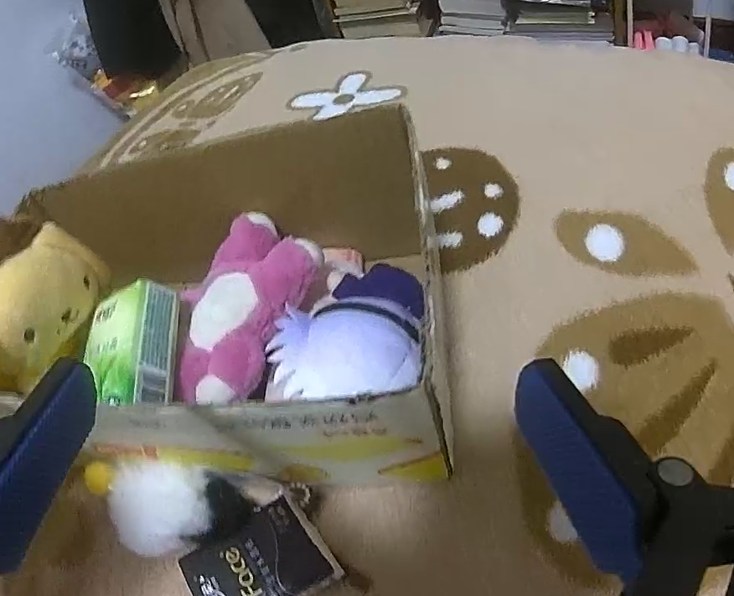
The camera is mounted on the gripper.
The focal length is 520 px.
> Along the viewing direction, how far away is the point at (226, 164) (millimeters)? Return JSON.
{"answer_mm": 257}
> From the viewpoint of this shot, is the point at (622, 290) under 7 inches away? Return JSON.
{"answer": false}
